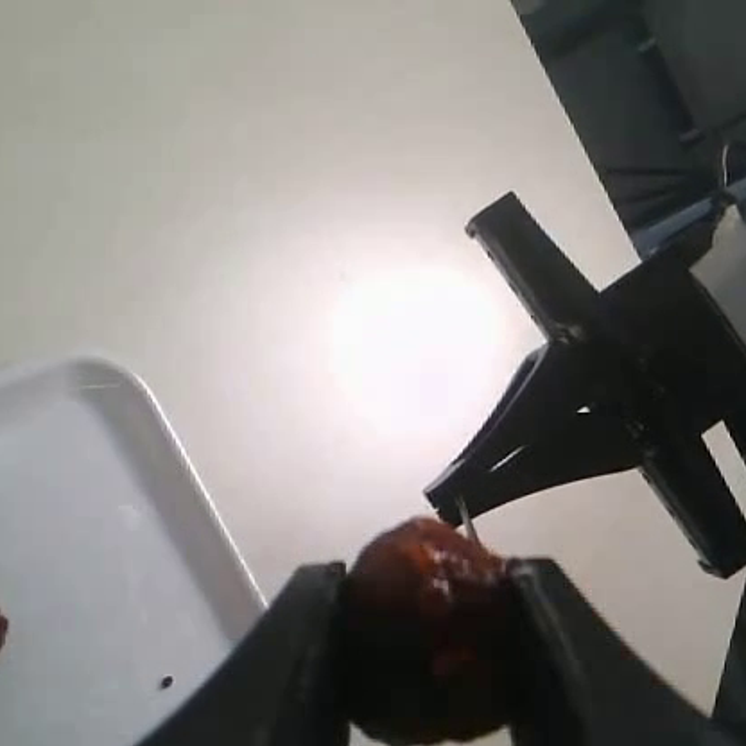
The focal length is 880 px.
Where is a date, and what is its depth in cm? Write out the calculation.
Pixel: (429, 653)
Endpoints: (430, 518), (434, 744)
Size in the image = √((434 − 430)² + (744 − 518)²) = 226 px
True size ≈ 2.8 cm
Depth = focal length × true size ÷ size in the image = 880 × 2.8 ÷ 226 = 10.9 cm
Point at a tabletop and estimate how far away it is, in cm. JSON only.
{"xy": [422, 352], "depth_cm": 54.9}
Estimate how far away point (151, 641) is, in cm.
33.6
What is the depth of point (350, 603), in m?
0.111
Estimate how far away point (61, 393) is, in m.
0.343
